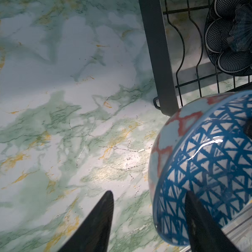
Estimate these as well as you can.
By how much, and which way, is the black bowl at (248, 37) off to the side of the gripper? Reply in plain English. The lateral offset of the black bowl at (248, 37) from the gripper fingertips is 0.148 meters right.
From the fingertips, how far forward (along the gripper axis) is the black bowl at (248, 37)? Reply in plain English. Along the tool axis, the black bowl at (248, 37) sits beyond the tool tip by 0.170 meters.
